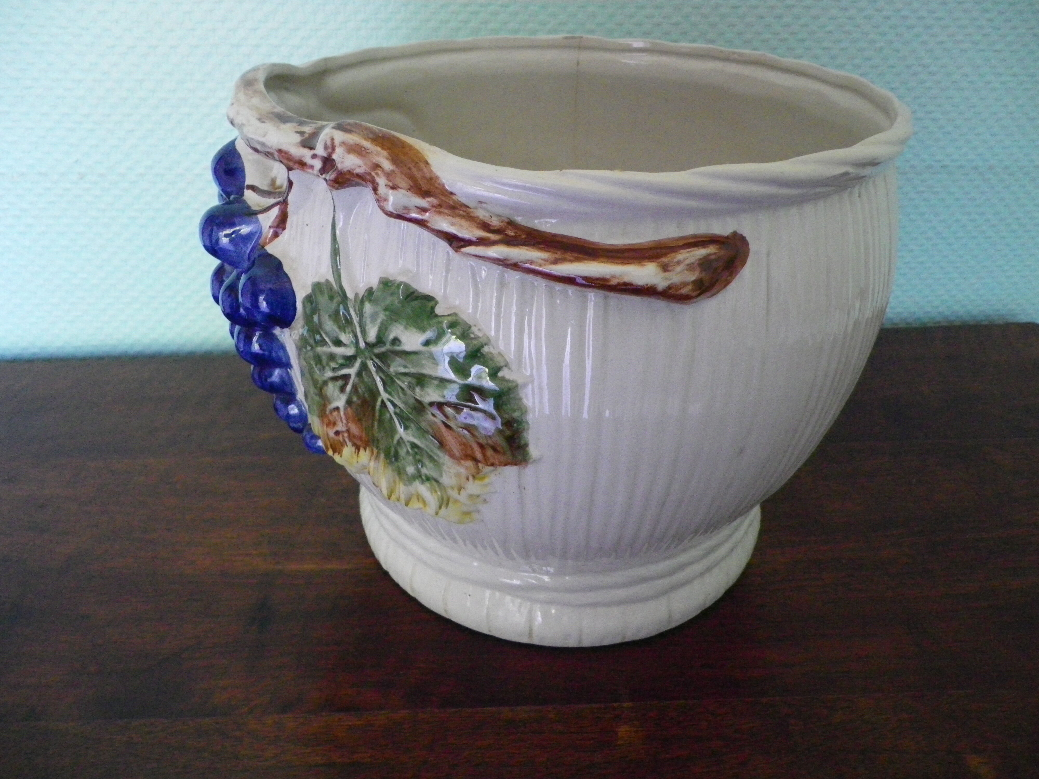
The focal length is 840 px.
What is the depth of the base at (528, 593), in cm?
44.8
